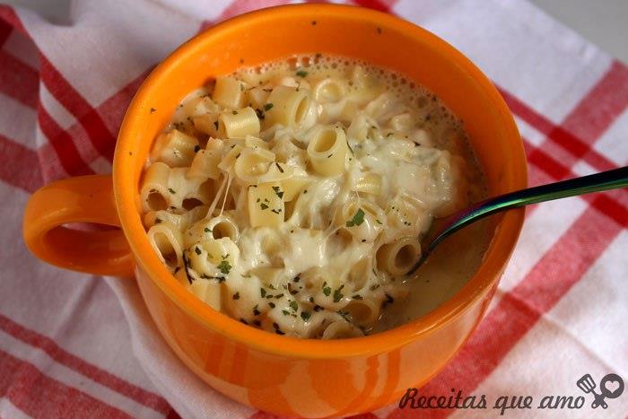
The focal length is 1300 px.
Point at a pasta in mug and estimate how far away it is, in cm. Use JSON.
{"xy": [309, 195], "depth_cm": 37.8}
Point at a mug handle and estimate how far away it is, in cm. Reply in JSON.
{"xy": [73, 240], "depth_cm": 39.8}
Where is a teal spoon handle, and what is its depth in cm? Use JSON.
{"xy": [518, 202], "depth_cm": 35.9}
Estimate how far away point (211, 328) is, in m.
0.34
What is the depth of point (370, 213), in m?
0.38
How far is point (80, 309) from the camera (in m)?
0.44
